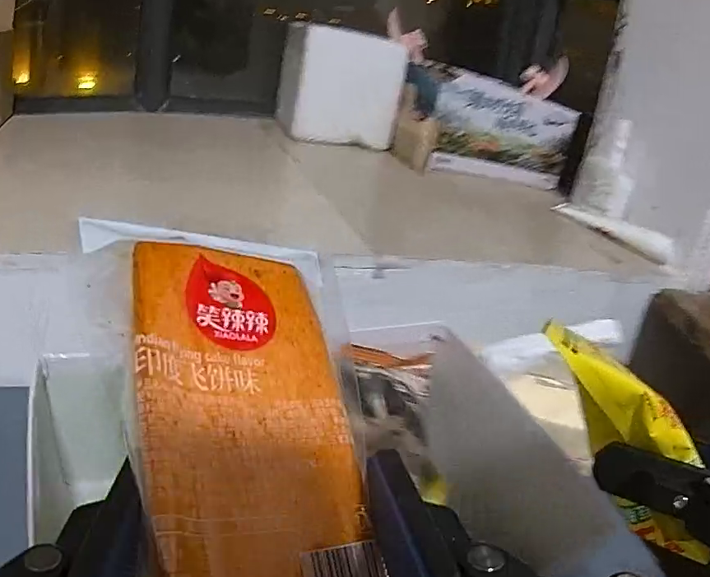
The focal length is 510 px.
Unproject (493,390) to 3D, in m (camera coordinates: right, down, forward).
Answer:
(0.097, 0.068, 0.337)

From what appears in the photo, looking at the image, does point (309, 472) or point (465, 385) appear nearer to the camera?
point (309, 472)

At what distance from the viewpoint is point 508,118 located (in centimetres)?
77.6

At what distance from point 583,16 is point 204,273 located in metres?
1.06

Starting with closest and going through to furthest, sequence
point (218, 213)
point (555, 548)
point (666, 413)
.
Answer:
point (666, 413), point (555, 548), point (218, 213)

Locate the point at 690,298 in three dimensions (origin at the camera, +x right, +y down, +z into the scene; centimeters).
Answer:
(51.5, 0.3, 64.6)

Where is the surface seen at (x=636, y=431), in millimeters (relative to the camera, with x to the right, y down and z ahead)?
(118, 55, 179)

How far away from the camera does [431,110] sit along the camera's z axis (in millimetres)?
726

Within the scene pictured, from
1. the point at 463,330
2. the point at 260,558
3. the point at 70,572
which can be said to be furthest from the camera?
the point at 463,330

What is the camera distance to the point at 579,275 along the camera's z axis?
560mm

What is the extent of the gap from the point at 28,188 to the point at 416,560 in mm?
504

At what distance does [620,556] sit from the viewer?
0.36 m

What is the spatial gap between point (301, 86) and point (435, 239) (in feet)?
1.14

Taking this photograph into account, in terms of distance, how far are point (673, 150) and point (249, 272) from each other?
0.80m

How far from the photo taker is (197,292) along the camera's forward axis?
0.12 metres

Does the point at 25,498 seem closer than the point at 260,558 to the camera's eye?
No

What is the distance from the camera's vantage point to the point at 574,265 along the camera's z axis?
0.57 m

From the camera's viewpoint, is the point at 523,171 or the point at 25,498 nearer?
the point at 25,498

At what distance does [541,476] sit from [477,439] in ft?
0.21

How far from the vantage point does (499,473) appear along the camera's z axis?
0.32 metres

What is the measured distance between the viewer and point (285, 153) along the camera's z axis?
673mm

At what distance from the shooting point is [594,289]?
584mm

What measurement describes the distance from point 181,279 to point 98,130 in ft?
2.13
